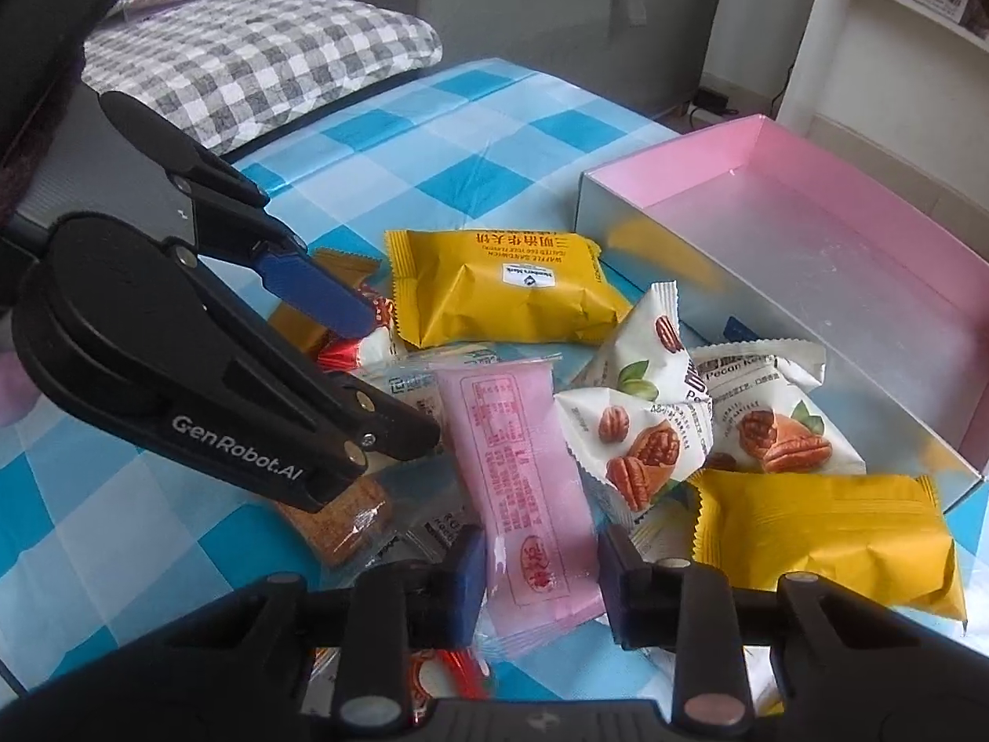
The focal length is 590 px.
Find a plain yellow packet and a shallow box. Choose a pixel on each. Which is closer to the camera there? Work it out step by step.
Plain yellow packet: at (465, 283), depth ≈ 24.7 cm
Shallow box: at (779, 241), depth ≈ 35.0 cm
Compare the depths: 24.7 < 35.0
Answer: plain yellow packet
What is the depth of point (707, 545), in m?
0.184
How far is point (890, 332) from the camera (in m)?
0.311
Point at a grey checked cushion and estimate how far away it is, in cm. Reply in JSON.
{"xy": [230, 67], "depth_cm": 33.2}
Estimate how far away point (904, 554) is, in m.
0.164
